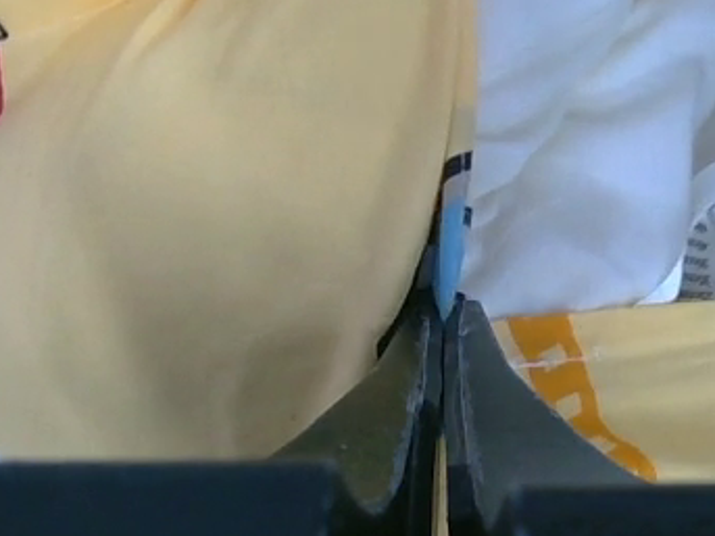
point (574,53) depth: 16 cm
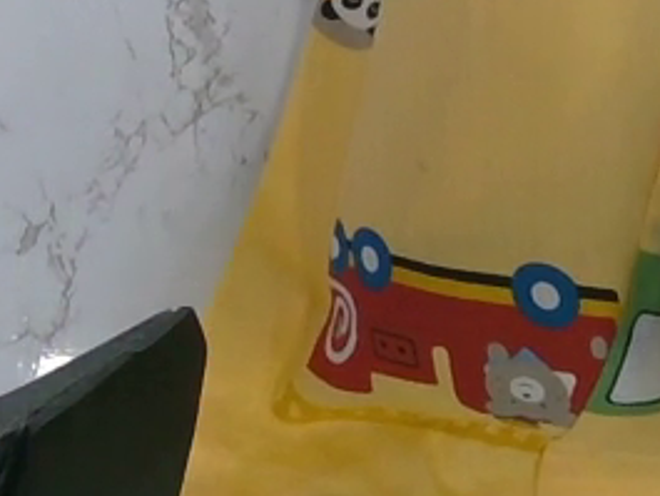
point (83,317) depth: 34 cm
